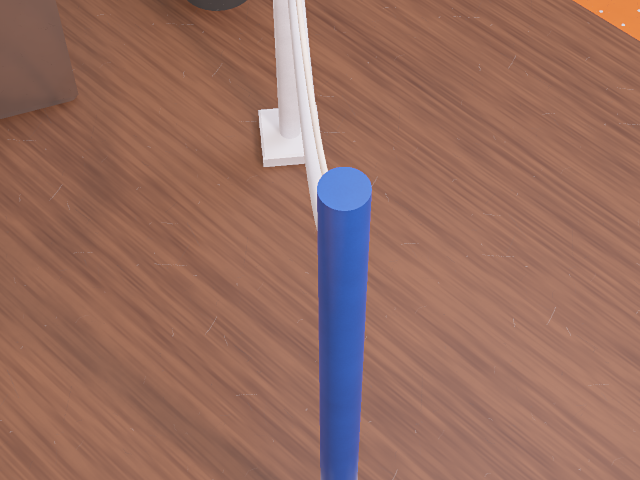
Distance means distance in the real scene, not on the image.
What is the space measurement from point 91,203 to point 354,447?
43.1 cm

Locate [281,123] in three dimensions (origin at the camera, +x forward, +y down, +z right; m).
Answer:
(1.095, -0.103, -0.034)

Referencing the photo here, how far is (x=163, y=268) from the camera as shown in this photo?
104.9 cm

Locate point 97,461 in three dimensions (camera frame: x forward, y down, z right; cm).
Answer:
(95.1, 17.0, -17.1)

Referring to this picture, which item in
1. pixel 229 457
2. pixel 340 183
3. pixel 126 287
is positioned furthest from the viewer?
pixel 126 287

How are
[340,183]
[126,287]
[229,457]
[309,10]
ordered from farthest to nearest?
[309,10]
[126,287]
[229,457]
[340,183]

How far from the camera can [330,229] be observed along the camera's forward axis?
55.7 centimetres

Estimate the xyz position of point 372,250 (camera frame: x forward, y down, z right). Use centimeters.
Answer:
(105.8, 0.9, 4.5)

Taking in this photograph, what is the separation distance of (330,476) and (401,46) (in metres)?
0.532

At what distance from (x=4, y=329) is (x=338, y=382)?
0.434m

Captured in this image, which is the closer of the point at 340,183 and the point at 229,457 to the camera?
the point at 340,183

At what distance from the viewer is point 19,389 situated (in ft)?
3.234

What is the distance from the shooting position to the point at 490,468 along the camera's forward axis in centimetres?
94.6

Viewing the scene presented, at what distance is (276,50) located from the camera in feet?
3.347

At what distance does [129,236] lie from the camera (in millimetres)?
1068

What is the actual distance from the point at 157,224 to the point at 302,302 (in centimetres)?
14.9

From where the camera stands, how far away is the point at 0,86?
1098 millimetres

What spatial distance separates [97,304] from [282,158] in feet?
0.686

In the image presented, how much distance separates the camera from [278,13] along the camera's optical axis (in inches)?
38.58

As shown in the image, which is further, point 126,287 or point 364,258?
point 126,287

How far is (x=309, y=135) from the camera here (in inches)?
30.61

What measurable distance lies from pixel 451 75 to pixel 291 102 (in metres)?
0.184
